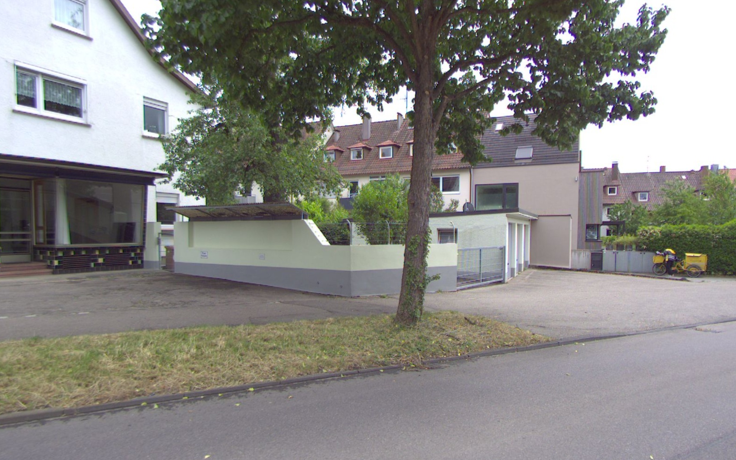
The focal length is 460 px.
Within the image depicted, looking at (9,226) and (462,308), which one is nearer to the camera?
(462,308)

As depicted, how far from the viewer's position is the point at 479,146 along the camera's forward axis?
31.8ft

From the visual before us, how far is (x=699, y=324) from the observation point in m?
10.0

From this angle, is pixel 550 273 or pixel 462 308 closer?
pixel 462 308

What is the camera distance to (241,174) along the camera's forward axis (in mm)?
11448

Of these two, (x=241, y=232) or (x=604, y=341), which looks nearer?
(x=604, y=341)

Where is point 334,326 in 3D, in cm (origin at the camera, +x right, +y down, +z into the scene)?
(-50, 141, 687)

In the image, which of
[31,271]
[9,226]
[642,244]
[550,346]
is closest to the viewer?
[550,346]

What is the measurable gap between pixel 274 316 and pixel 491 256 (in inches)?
406

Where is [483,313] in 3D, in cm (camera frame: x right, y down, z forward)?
(226, 158, 897)

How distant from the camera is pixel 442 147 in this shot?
11047 millimetres

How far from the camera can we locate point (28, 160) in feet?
38.4

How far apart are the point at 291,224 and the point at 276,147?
2.19 metres

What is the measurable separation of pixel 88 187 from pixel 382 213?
12463 mm

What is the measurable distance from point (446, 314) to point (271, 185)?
5.98 m

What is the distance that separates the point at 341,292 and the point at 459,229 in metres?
7.25

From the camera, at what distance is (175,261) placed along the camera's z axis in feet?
46.6

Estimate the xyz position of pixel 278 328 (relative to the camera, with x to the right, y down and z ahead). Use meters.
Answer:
(-1.34, 1.42, 6.76)

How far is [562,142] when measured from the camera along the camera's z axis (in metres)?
8.24

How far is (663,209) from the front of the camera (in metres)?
45.2

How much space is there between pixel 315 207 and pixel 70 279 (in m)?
17.7

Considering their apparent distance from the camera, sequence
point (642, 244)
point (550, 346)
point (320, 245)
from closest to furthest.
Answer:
point (550, 346)
point (320, 245)
point (642, 244)

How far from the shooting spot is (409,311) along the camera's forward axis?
7117 mm
